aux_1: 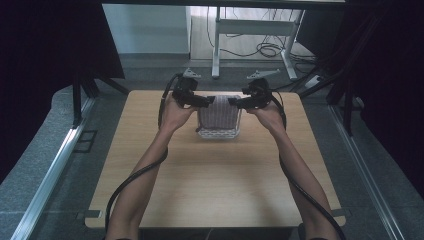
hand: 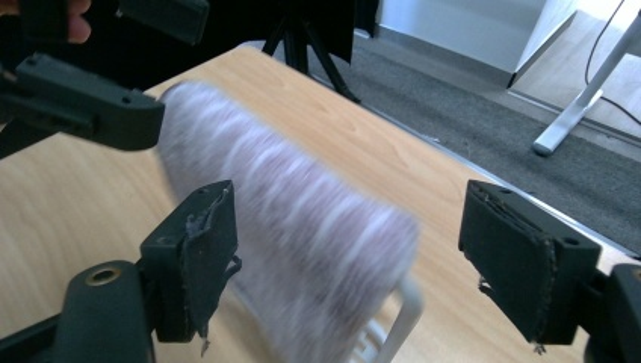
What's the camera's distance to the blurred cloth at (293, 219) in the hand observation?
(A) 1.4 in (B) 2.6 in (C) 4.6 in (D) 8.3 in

C

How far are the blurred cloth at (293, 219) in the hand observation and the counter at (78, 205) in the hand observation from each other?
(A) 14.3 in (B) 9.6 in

A

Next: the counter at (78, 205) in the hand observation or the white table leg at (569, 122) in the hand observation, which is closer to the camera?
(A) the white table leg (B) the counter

B

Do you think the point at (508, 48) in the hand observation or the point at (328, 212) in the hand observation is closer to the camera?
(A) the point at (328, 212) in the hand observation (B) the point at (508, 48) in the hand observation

A

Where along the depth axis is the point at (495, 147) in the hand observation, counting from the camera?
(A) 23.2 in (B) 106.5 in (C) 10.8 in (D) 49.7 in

D

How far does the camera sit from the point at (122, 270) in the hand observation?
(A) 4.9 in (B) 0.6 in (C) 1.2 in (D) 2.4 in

D

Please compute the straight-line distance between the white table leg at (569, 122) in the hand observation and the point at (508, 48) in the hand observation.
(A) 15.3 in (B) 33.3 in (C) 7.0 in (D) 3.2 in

A

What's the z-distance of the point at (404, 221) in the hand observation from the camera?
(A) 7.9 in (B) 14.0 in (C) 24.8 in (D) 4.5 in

D

